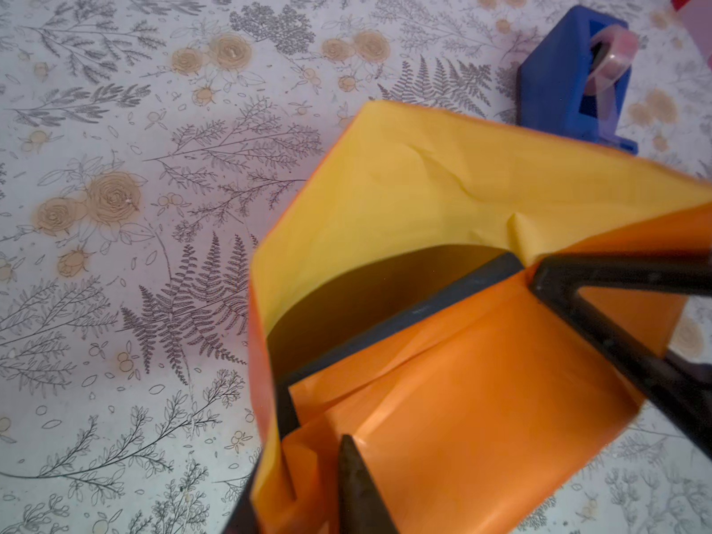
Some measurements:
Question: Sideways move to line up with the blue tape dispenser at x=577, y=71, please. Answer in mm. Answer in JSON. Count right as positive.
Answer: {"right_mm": 224}

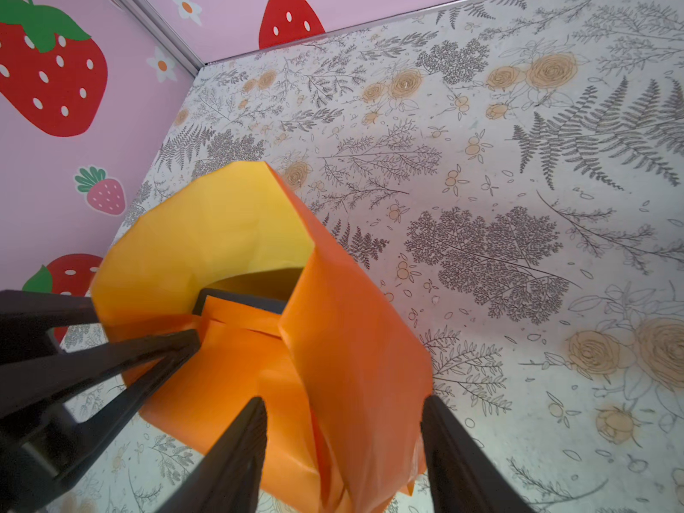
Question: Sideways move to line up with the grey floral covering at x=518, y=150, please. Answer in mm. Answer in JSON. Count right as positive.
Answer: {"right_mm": 158}

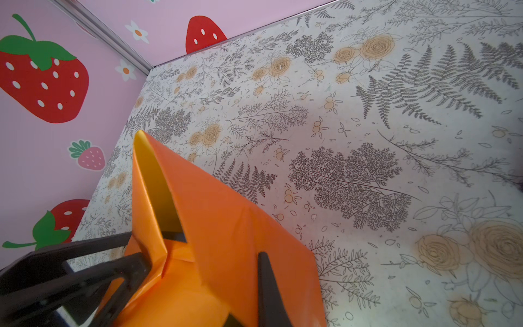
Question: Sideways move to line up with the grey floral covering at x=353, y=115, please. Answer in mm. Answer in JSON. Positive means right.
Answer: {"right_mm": 121}

